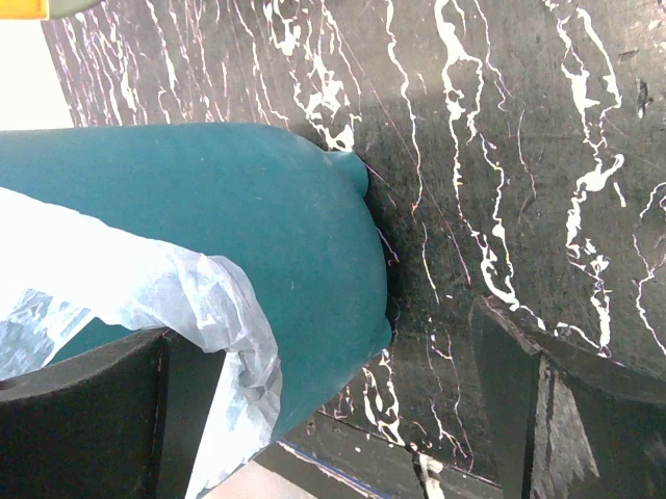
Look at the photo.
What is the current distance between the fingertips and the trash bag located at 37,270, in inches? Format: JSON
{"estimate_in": 3.5}
